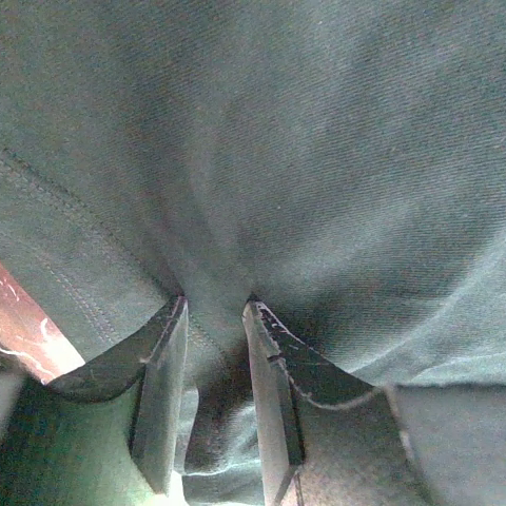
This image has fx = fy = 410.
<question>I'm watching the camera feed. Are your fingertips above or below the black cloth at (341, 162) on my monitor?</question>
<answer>below</answer>
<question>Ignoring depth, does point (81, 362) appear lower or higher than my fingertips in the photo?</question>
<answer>lower</answer>
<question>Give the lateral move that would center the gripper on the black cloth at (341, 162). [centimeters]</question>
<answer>3.2 cm to the right</answer>
